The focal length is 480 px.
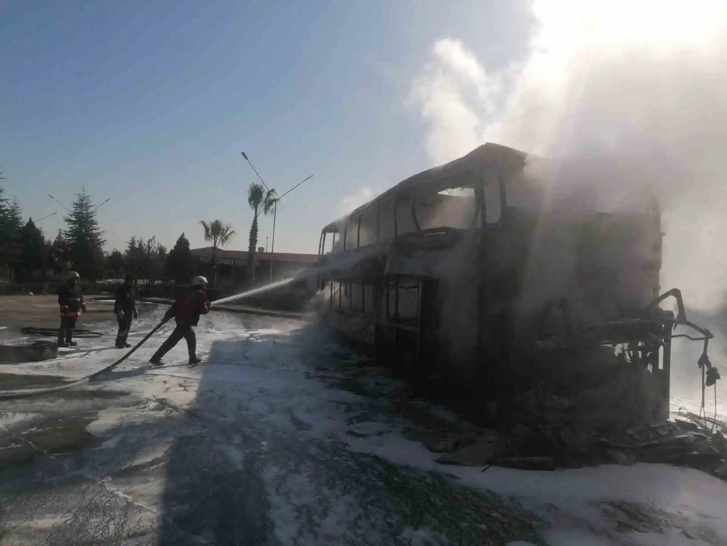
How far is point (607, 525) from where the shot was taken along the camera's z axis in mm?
3719

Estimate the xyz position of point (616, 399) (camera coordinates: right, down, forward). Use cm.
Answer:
(322, 160, 613)

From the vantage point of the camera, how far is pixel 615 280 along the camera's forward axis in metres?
6.88

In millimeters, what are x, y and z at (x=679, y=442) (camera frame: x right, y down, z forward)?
(3414, 1833, 5211)

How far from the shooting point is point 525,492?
4203mm

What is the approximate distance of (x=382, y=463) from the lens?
477 cm

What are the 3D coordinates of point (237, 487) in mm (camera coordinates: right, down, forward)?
(-1057, 1799, 4059)

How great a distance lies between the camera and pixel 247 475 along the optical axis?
4.30 meters

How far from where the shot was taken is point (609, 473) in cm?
463

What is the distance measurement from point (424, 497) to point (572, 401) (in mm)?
2746

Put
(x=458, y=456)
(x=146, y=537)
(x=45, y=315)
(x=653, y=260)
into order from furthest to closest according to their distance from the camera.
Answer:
(x=45, y=315) > (x=653, y=260) > (x=458, y=456) > (x=146, y=537)

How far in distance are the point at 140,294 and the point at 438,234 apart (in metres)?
27.2

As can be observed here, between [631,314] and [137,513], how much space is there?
6.28 m

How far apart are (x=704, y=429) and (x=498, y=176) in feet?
13.5

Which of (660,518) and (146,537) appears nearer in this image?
(146,537)

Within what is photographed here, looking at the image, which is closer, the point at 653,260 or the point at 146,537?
the point at 146,537

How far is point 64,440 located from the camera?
16.1ft

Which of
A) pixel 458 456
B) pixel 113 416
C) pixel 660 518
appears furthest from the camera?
pixel 113 416

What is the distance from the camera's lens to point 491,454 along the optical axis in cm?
485

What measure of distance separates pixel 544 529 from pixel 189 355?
7.20m

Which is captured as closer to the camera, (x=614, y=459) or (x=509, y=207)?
(x=614, y=459)

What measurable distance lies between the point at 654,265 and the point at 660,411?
2083mm

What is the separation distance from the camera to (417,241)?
8180mm
